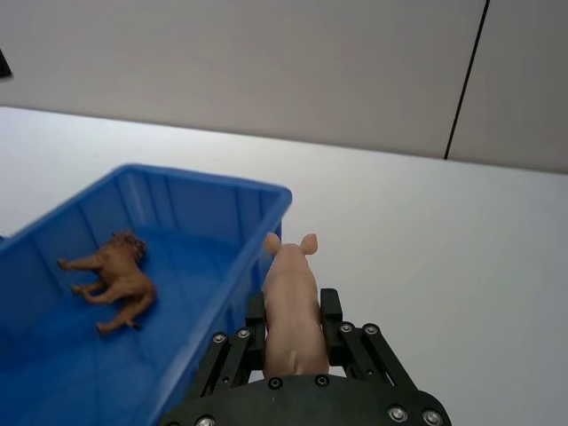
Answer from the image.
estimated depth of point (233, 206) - 12.8 in
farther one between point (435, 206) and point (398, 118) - point (398, 118)
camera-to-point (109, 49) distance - 22.7 in
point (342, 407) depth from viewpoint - 3.9 in
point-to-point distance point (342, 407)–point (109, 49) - 25.8 in
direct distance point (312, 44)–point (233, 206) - 11.4 in
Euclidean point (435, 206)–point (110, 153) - 18.3 in
